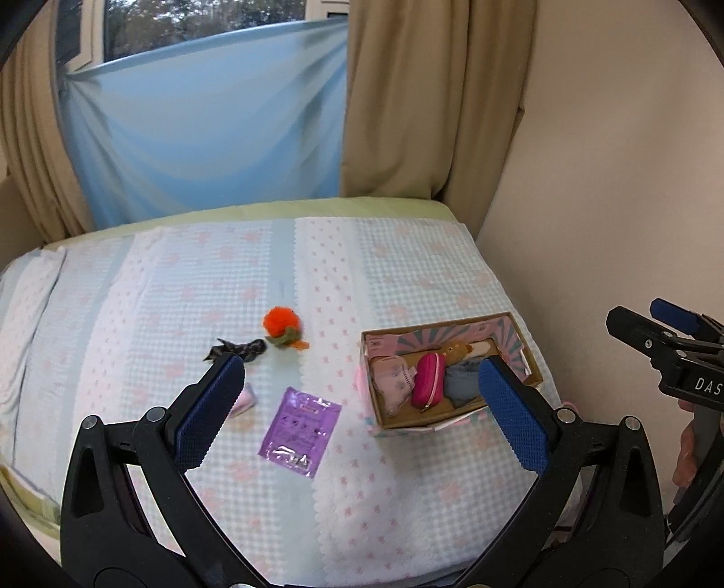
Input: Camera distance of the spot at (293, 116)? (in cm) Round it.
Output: 84 centimeters
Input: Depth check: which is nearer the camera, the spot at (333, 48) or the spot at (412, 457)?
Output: the spot at (412, 457)
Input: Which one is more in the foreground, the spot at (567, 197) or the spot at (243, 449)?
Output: the spot at (243, 449)
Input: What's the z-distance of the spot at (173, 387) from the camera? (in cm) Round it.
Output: 43 centimeters
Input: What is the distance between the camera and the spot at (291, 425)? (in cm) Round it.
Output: 43 centimeters
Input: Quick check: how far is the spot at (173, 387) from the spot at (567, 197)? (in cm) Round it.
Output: 104 centimeters
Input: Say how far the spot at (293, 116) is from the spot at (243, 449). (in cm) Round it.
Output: 99 centimeters
